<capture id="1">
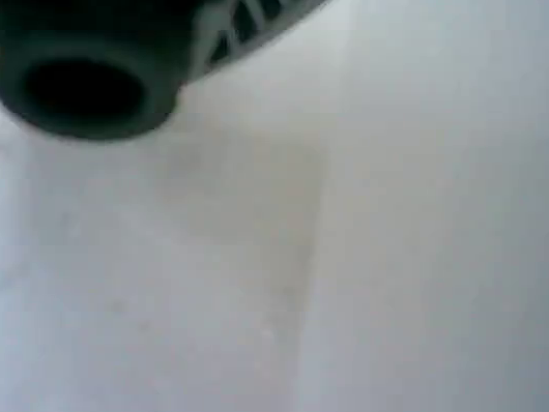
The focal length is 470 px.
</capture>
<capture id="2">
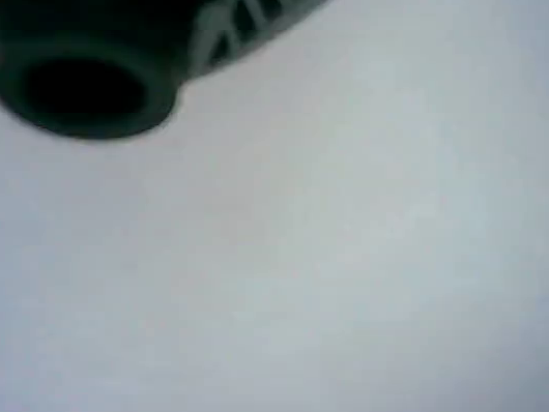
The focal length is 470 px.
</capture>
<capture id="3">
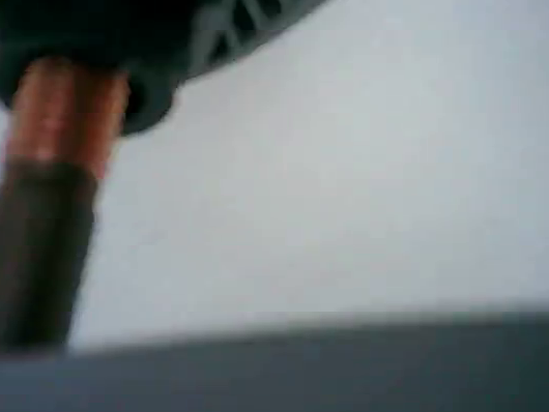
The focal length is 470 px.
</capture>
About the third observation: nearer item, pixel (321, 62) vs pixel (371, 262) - Pixel (371, 262)
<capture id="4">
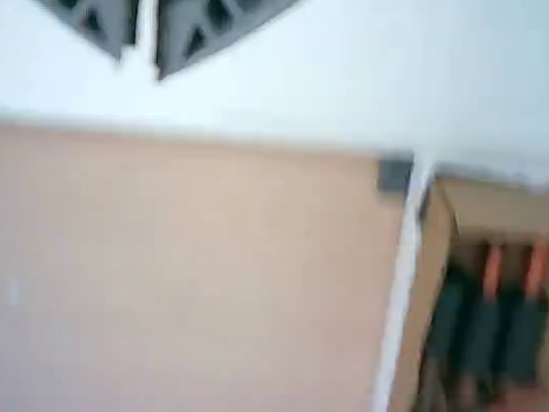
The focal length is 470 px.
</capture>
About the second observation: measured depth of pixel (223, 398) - 18.1 cm
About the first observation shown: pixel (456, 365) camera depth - 17.5 cm
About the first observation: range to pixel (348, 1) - 14.7 cm
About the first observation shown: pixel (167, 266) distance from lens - 15.7 cm
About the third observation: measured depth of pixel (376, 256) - 23.3 cm
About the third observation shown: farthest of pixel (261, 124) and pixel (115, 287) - Pixel (261, 124)
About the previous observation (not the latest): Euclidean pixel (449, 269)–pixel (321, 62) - 16.0 cm
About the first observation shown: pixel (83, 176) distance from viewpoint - 14.9 cm
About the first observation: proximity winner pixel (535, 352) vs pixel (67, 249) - Pixel (67, 249)
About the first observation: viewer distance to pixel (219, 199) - 15.5 cm
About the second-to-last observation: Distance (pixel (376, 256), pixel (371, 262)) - 0.5 cm
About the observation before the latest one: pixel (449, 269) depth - 23.1 cm
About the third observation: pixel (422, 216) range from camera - 24.8 cm
